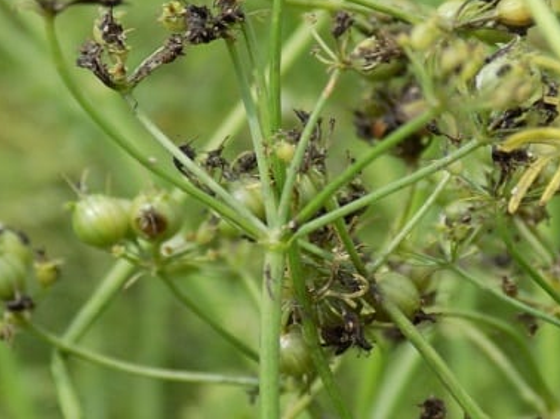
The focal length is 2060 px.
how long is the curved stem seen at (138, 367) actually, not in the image 19 mm.
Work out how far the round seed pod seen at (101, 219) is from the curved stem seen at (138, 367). 12 mm.
